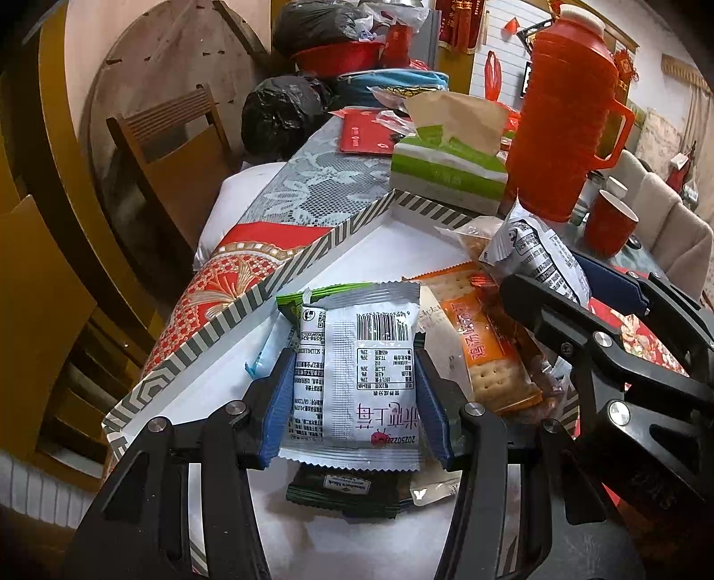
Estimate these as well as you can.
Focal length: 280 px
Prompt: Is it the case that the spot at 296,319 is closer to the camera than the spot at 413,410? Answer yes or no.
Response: no

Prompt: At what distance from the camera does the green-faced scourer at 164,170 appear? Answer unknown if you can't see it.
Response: unknown

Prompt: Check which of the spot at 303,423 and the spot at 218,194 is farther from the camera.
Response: In terms of distance to the camera, between the spot at 303,423 and the spot at 218,194 the larger belongs to the spot at 218,194.

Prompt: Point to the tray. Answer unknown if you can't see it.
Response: 250,312

